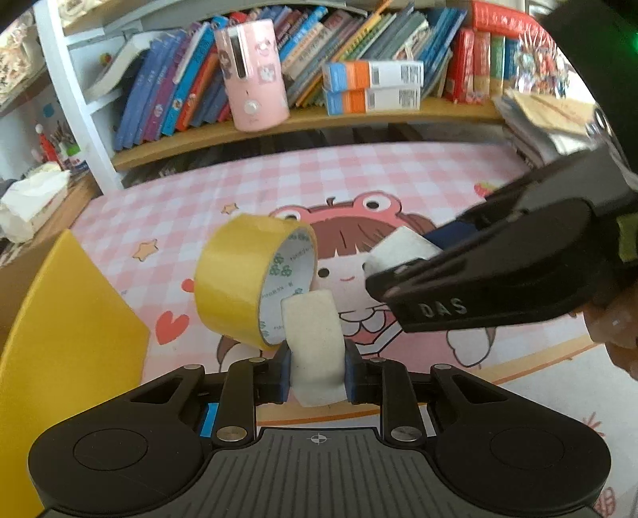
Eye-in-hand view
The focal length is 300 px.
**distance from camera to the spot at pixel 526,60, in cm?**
Its depth is about 29.9 cm.

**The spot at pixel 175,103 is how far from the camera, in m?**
Somewhere near 0.407 m.

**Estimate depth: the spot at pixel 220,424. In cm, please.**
Roughly 6.2 cm from the viewpoint.

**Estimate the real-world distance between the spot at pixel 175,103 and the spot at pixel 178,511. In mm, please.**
About 553 mm apart.

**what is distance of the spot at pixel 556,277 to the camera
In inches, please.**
I'd say 2.3 in.

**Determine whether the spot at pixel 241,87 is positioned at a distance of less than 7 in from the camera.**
Nope.

